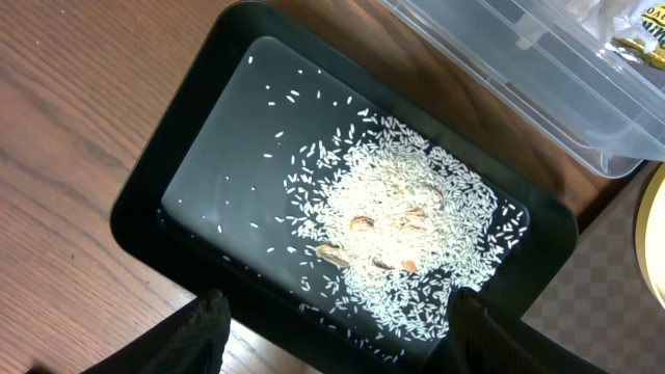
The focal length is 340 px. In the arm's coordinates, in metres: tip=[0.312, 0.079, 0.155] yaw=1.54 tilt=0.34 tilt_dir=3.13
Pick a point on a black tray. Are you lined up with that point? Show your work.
Black tray: at (183, 254)
Going straight down, the gripper lands at: (335, 207)
Offset right in the image ≈ -0.116 m
Offset up in the image ≈ -0.039 m
Image right, in the arm's axes = (cos(yaw), sin(yaw)) = (cos(1.54), sin(1.54)) = (0.031, 1.000)
Image up, in the arm's axes = (-sin(yaw), cos(yaw)) = (-1.000, 0.031)
Move = offset right · image right + offset up · image up = -0.116 · (0.031, 1.000) + (-0.039) · (-1.000, 0.031) = (0.035, -0.117) m
Goal = tip + move = (0.312, 0.079) + (0.035, -0.117) = (0.347, -0.038) m
Length of the move = √(0.035² + (-0.117)²) = 0.122 m
Lined up (within 0.02 m)? 0.122 ≥ 0.02, so no
